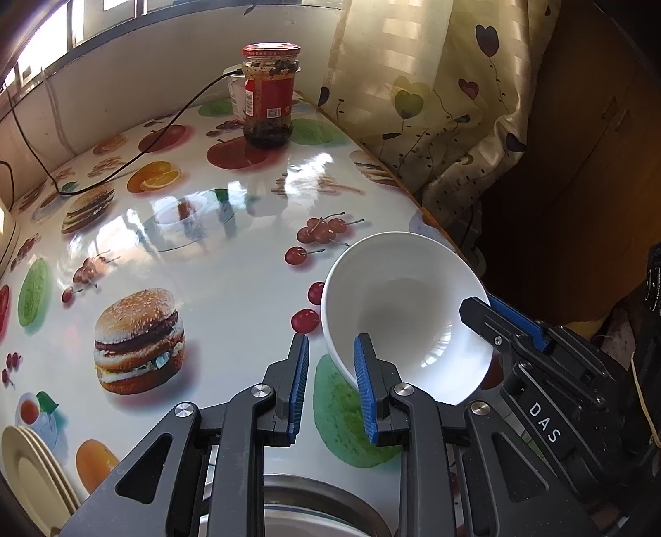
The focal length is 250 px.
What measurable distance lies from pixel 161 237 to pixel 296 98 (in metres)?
0.369

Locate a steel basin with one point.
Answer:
[310, 508]

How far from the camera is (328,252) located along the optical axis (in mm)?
216

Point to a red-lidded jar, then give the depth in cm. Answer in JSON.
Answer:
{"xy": [270, 99], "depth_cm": 23.0}

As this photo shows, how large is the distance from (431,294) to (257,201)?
0.591ft

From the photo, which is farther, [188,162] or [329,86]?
[329,86]

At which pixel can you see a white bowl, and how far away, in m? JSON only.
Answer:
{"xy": [404, 305], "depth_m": 0.160}

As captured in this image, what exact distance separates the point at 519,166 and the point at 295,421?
2.878 ft

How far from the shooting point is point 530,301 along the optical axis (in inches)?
26.58

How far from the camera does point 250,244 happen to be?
210 mm

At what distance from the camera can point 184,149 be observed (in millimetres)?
273

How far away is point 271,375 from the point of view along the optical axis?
0.290 ft

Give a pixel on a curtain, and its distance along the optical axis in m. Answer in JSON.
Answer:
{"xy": [433, 103], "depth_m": 0.333}

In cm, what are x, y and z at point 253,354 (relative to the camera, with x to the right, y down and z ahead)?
(-5.2, 5.4, 16.5)

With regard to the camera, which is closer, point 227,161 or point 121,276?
point 121,276

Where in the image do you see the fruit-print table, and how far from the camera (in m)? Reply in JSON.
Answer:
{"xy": [231, 288], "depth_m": 0.187}

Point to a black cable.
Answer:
[124, 165]

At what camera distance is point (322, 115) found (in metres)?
0.363

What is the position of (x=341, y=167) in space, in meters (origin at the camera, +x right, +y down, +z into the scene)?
(0.015, -0.130, 0.282)

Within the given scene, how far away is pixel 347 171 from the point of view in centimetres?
27.9

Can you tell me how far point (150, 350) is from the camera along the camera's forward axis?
150 mm

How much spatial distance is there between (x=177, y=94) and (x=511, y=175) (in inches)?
35.28
